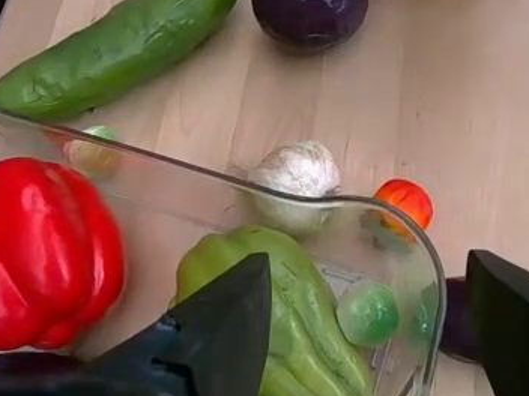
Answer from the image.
**Question:** If the small orange fruit at (406, 201) is to end up where the red pepper at (23, 249) is now, must it go left or right in the camera view?
**Answer:** left

**Question:** If the camera rolled a half turn around its lens axis, which side of the image would the red pepper at (23, 249) be on, right or left?
**Answer:** right

